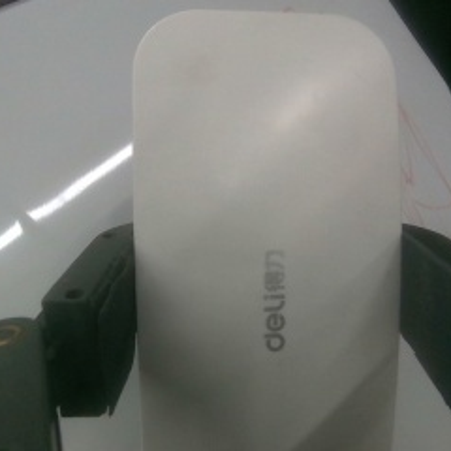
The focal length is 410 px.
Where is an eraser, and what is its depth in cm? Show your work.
Location: (265, 233)
Endpoints: (136, 231), (399, 231)
Size in pixels = 399 − 136 = 263 px
Real size ≈ 5.9 cm
Distance = focal length × real size / size in pixels = 410 × 5.9 / 263 = 9.2 cm
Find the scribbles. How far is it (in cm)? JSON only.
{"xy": [438, 188], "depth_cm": 22.7}
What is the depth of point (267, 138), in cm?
8.9
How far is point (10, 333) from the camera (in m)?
0.065
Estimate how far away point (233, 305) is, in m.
0.088
